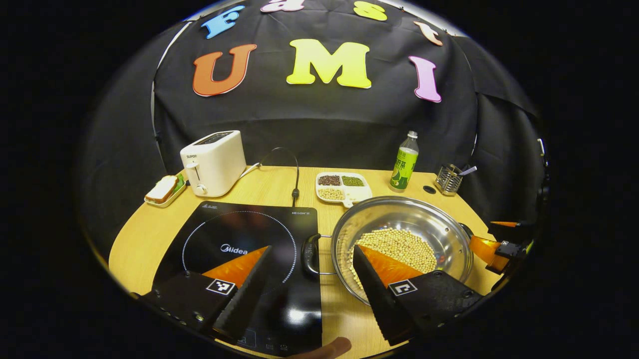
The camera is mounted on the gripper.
farthest of the black induction cooktop seen at column 238, row 251 and pixel column 337, row 98: pixel column 337, row 98
depth of the white toaster seen at column 213, row 162 (centimetres): 34
the green bottle seen at column 404, row 165 range from camera (centimetres): 39
